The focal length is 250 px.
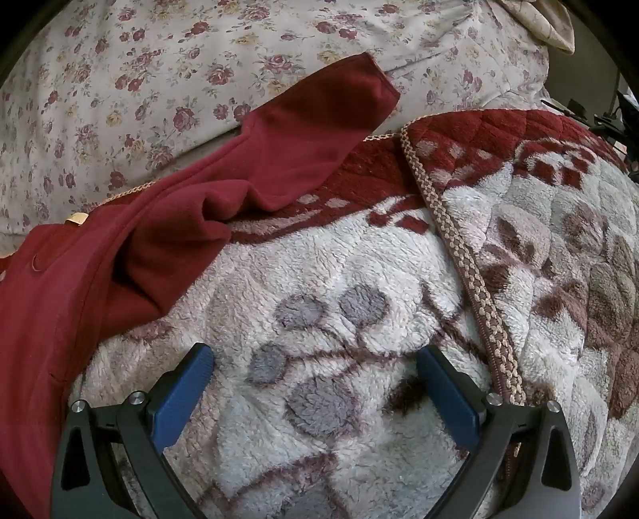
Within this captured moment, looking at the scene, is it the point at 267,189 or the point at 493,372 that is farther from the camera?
the point at 267,189

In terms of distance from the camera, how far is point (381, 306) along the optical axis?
123mm

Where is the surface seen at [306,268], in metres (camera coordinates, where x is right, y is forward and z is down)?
(-0.005, 0.141, -0.004)

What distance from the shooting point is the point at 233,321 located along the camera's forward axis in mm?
119

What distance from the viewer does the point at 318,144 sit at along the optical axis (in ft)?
0.724

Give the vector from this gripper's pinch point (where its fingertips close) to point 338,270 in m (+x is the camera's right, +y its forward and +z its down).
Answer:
(0.012, 0.011, -0.040)

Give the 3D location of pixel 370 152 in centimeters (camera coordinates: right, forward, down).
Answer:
(5.8, 23.4, -13.1)

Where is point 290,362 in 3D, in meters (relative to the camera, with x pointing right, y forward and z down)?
(-0.011, 0.104, 0.038)

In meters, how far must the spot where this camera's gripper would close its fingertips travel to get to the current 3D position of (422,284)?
0.069

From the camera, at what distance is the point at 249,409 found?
90 mm

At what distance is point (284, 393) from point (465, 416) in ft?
0.234

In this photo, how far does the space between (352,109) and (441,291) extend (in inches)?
7.89

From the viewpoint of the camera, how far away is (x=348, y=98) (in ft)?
0.651

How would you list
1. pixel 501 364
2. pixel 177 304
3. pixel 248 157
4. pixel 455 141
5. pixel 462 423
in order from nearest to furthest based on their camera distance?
pixel 462 423
pixel 501 364
pixel 177 304
pixel 248 157
pixel 455 141

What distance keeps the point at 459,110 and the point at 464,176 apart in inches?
5.82

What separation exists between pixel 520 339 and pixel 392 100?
25.2 centimetres

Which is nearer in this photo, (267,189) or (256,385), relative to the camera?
(256,385)

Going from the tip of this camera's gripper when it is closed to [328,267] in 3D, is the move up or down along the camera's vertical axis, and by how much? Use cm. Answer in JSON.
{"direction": "up", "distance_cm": 4.1}

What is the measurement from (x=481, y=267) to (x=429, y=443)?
0.106m

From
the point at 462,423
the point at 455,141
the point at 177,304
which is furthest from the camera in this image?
the point at 455,141

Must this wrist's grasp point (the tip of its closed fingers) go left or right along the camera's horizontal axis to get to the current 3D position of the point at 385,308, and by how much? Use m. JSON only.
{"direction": "right", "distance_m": 0.035}

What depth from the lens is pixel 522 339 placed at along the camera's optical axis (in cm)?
9.1

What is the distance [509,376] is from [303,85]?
0.918 ft

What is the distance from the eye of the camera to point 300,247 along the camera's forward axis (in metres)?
0.152

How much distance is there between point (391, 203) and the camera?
18.9 cm

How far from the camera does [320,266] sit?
142 millimetres

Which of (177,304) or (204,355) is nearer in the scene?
(204,355)
